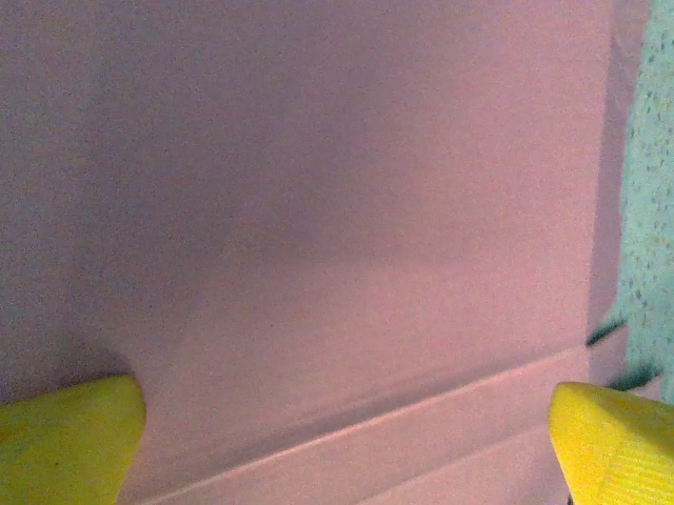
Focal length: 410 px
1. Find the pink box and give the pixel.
column 316, row 211
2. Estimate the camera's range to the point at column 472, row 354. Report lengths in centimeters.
13.8 centimeters
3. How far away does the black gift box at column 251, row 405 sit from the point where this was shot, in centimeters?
I can't tell, because I don't see any black gift box.
